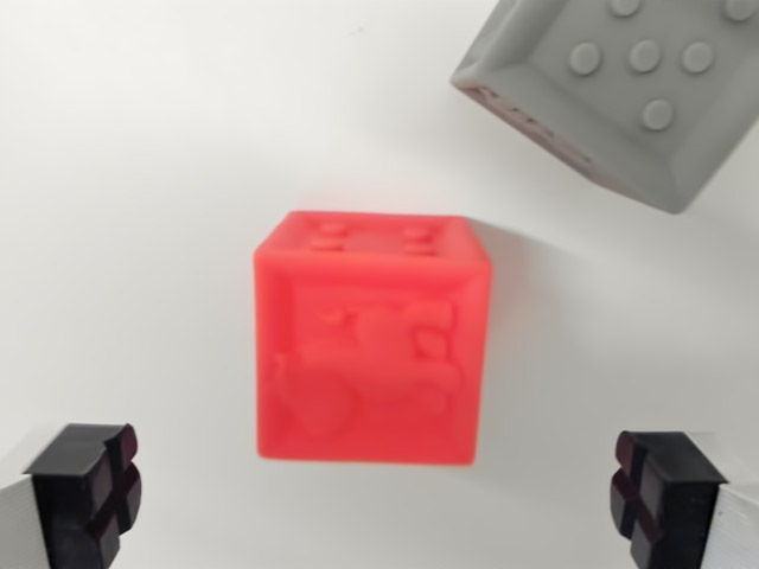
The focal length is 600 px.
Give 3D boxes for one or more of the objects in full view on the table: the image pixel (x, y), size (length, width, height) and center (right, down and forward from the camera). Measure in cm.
- red rubber block: [371, 328]; [5.4, 5.3, 5.3]; [-0.2, 1.0, 16.6] cm

